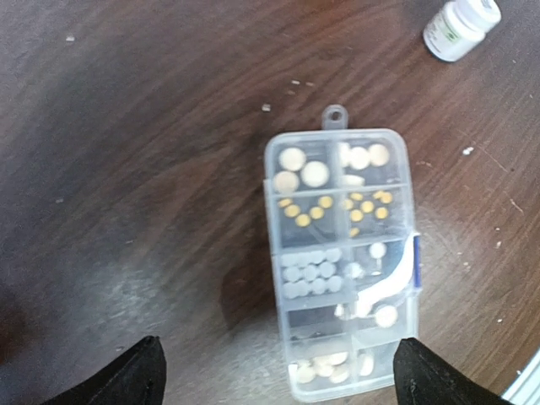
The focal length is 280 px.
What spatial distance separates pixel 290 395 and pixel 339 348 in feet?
0.135

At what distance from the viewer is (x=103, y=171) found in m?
0.135

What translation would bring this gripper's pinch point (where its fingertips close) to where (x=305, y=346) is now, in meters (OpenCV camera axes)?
(0.013, 0.015, 0.039)

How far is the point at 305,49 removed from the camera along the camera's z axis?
14.2cm

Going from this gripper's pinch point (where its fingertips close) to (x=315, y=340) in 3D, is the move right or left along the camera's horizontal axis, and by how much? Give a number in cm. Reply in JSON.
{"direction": "right", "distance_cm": 1.8}

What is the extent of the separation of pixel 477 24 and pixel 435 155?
8.2cm

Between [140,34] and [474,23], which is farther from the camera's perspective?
[140,34]

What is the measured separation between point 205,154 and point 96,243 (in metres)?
0.078

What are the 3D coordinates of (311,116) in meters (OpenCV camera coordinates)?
(0.018, -0.049, 0.142)

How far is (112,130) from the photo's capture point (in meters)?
0.136

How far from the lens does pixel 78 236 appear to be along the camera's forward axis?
0.436 feet

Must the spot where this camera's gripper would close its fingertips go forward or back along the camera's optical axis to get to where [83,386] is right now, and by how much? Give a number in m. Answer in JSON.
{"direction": "back", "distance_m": 0.039}

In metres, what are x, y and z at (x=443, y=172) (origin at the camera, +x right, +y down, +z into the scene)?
(0.096, -0.022, 0.145)

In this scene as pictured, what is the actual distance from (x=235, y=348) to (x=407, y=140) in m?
0.147

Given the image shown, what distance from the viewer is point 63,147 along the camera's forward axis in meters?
0.134

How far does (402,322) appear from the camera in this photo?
13.6 centimetres

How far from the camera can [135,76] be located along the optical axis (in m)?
0.137

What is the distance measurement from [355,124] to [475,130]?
0.086m

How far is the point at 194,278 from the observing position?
0.136 meters

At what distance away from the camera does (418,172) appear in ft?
0.473

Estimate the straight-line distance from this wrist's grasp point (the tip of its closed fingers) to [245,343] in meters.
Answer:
0.050

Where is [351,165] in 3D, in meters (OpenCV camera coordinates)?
(0.035, -0.022, 0.132)

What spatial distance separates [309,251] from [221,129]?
75 millimetres
